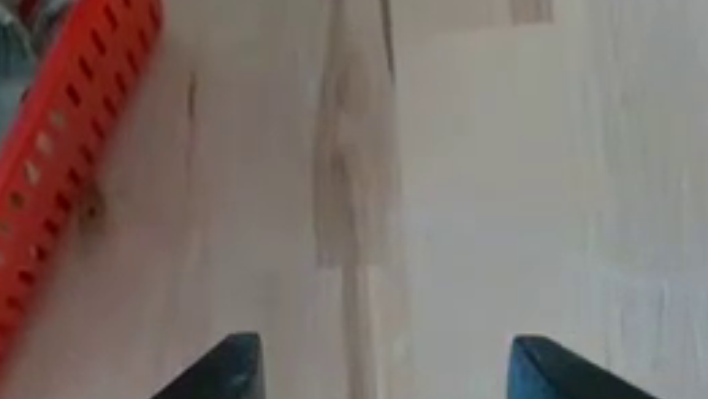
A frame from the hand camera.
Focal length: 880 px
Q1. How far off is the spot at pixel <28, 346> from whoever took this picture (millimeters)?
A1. Somewhere near 223 mm.

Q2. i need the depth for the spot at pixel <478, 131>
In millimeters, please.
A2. Approximately 230 mm.

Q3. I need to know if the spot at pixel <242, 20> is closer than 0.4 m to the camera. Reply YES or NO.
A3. YES

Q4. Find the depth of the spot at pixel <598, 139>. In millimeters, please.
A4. Maybe 226 mm.

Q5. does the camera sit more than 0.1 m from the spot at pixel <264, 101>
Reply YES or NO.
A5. YES

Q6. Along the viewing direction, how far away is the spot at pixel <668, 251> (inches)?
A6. Estimated at 8.5 in.

